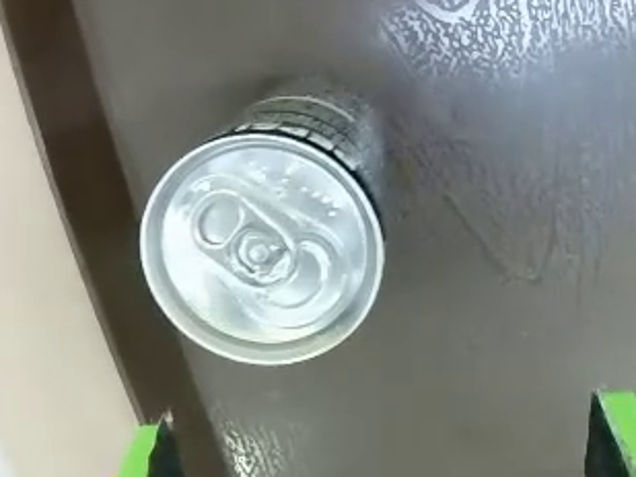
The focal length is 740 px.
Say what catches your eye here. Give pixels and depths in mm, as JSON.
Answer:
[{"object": "brown tray", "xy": [577, 171], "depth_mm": 262}]

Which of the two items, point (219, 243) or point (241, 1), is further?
point (241, 1)

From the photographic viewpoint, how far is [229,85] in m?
0.26

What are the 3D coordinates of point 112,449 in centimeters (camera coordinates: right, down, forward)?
(-9.3, 9.4, 31.7)

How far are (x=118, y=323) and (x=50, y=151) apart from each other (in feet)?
0.23

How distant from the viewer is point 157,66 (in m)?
0.26

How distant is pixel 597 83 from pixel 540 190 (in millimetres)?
45

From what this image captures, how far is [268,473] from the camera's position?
31.4 cm

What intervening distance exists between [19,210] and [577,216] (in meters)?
0.22

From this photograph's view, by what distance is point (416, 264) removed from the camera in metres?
0.28

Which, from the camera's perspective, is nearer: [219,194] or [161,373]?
[219,194]

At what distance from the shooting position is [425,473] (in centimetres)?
31.0

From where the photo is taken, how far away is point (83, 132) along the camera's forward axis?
0.852 feet

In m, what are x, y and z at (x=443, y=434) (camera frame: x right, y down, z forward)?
(0.052, 0.083, 0.303)

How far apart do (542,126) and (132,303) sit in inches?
6.59

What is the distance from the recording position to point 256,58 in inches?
10.08

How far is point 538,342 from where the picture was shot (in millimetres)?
286

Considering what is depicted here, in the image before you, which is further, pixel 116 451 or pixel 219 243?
pixel 116 451
